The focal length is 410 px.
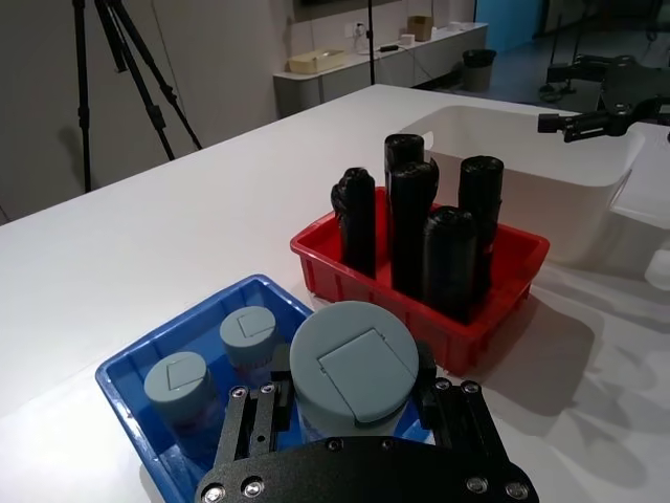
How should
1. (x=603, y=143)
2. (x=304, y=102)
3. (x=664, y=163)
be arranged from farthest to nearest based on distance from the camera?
1. (x=304, y=102)
2. (x=664, y=163)
3. (x=603, y=143)

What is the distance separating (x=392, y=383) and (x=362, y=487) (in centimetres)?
5.1

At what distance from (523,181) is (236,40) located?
2.783m

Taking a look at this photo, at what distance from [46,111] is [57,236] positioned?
2038 mm

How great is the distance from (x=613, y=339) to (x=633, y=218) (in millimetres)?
263

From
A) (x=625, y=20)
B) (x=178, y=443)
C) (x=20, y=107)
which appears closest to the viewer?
(x=178, y=443)

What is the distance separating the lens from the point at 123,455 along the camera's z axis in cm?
37.2

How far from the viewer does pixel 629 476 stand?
1.003ft

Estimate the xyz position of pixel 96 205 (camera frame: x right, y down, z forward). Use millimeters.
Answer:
(-464, -96, 797)

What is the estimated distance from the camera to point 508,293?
38.7 cm

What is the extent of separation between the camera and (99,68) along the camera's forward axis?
2.442m

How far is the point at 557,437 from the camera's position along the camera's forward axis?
334 millimetres

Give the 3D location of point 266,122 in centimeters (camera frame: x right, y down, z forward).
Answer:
(-52.1, -101.7, 314.0)

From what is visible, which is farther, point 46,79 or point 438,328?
point 46,79

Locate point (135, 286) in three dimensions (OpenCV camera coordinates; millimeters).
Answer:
(-280, 44, 575)

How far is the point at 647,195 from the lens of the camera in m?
0.629

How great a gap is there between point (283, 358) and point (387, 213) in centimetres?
29.7

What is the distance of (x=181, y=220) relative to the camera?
0.711 meters

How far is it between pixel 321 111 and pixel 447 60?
2894 mm

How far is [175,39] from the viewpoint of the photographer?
8.307 ft

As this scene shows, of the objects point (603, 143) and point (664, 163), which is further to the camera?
point (664, 163)

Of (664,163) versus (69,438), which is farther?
(664,163)

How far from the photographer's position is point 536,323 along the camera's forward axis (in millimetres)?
437
